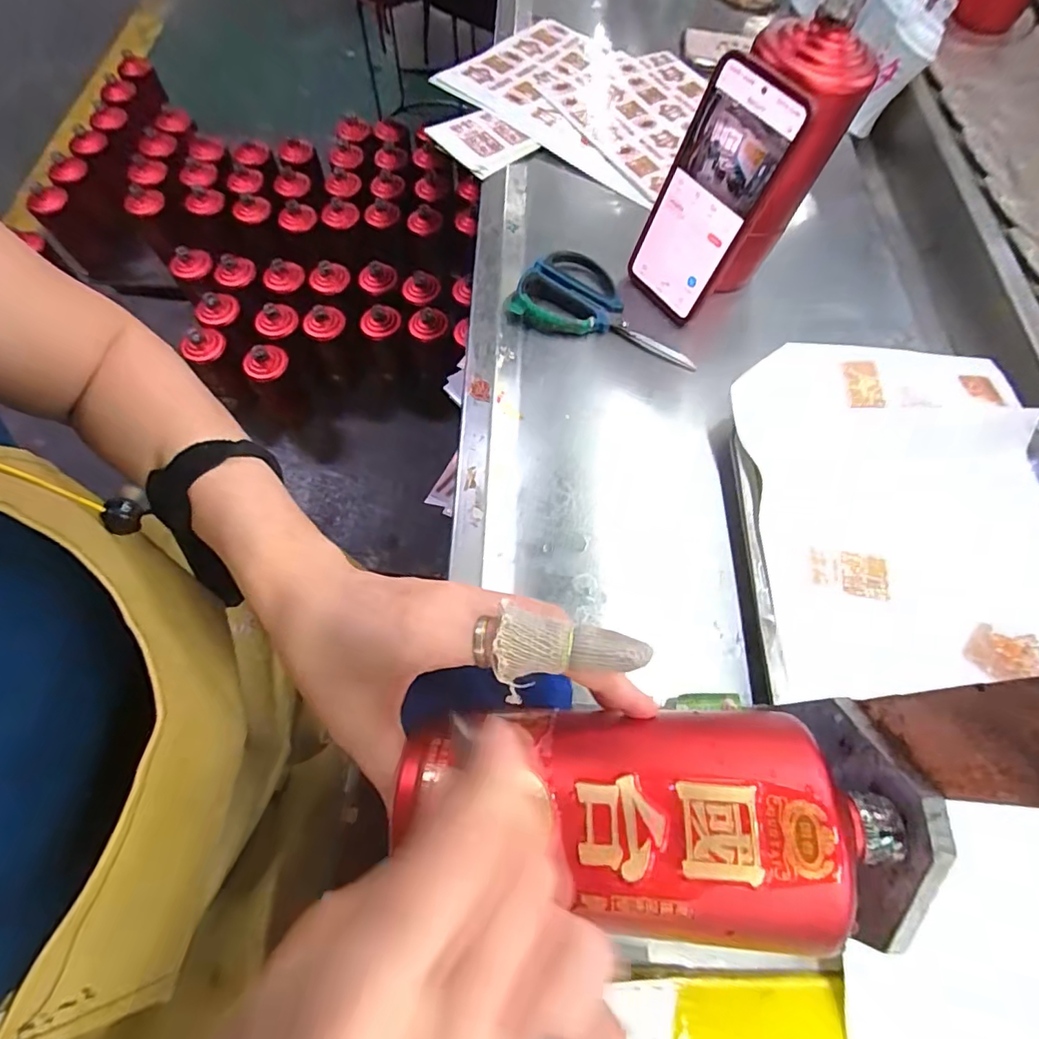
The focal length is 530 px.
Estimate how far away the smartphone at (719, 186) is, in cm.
41.2
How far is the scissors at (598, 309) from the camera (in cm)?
45.8
